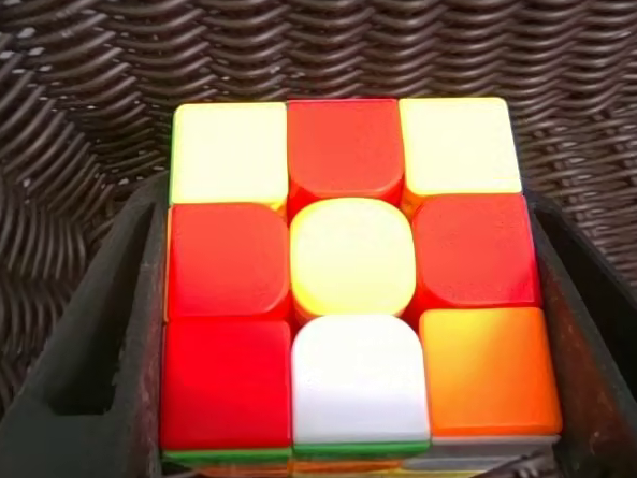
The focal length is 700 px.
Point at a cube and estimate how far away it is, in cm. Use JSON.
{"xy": [350, 277], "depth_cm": 11.2}
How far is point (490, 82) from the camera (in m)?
0.205
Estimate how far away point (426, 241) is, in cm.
11.4
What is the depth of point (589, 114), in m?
0.227
